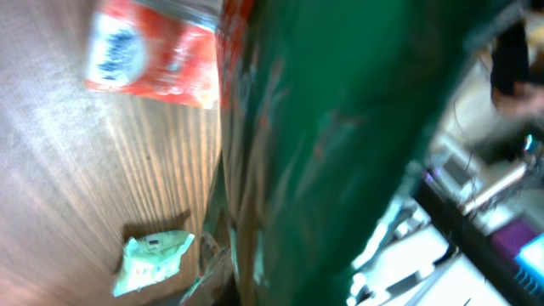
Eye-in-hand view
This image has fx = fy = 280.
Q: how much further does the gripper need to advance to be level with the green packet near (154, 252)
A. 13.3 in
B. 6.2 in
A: B
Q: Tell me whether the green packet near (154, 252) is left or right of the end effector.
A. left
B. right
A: A
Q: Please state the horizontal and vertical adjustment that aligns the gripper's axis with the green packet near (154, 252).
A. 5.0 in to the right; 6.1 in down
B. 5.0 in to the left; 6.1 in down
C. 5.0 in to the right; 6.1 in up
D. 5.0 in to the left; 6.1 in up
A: B
